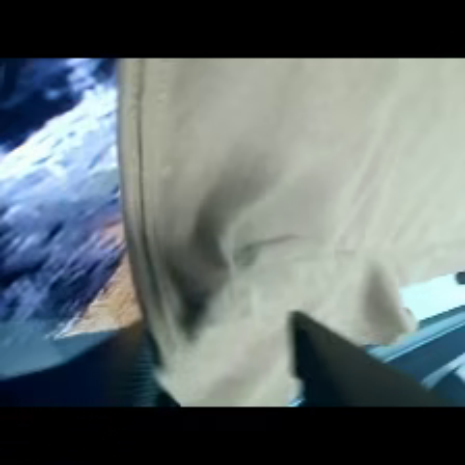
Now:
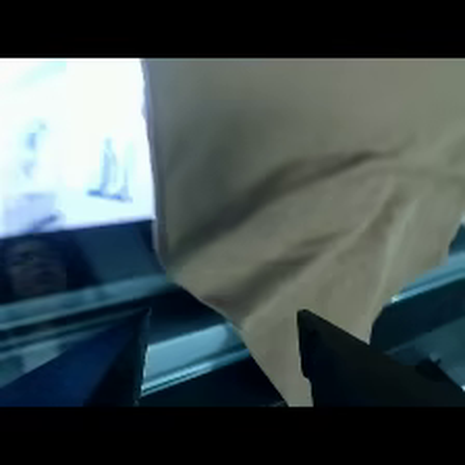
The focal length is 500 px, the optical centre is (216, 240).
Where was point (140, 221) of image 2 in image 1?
moved
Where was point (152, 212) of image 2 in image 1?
moved
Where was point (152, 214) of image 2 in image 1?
moved
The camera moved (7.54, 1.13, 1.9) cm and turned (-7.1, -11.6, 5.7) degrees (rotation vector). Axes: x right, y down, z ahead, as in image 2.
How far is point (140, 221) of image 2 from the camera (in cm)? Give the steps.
In image 1: it moved, so can't triangulate
Depth by eye ≈ 20.0 cm
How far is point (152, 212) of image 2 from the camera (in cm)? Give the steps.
In image 1: it moved, so can't triangulate
Depth by eye ≈ 20.2 cm
